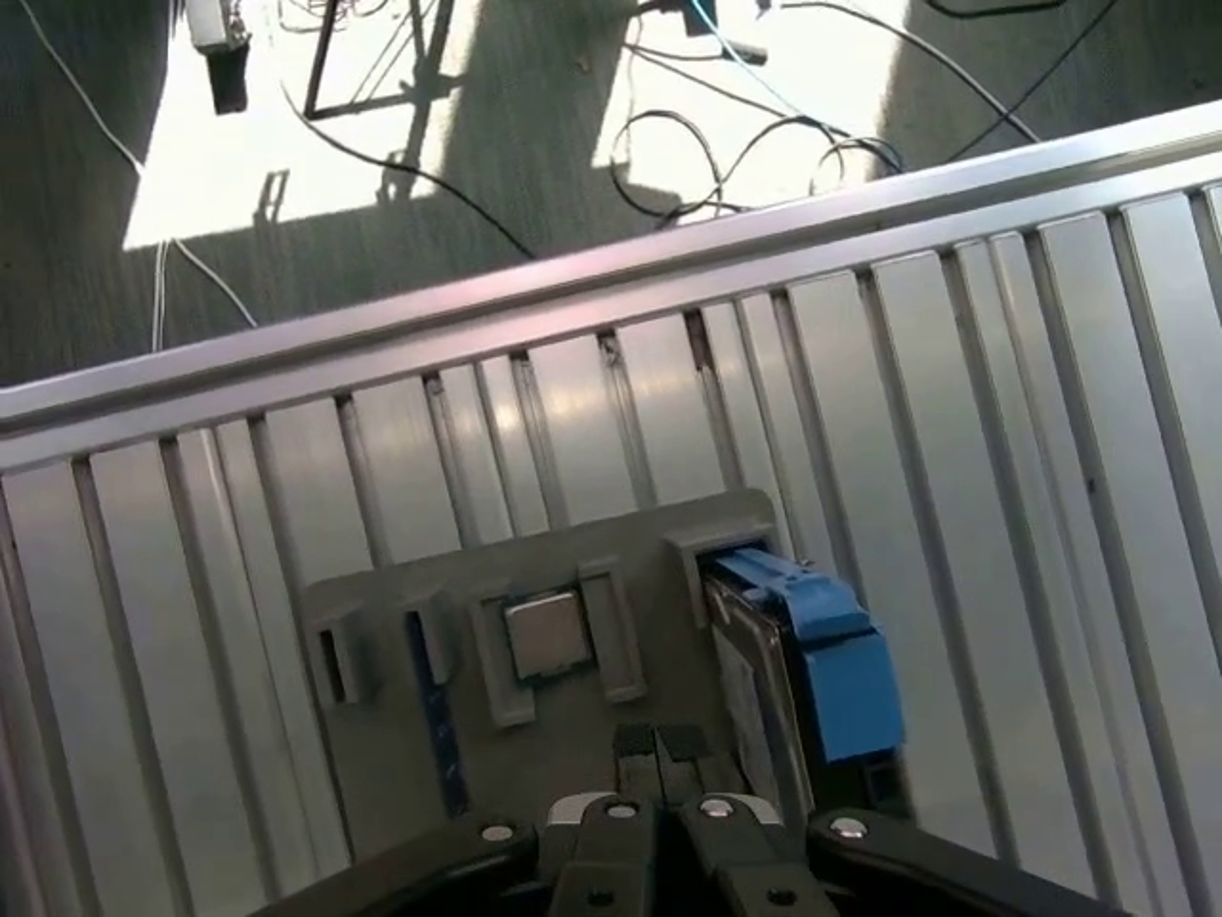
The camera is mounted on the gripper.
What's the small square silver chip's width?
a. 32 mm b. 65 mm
a
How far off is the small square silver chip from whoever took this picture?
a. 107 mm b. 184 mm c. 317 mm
c
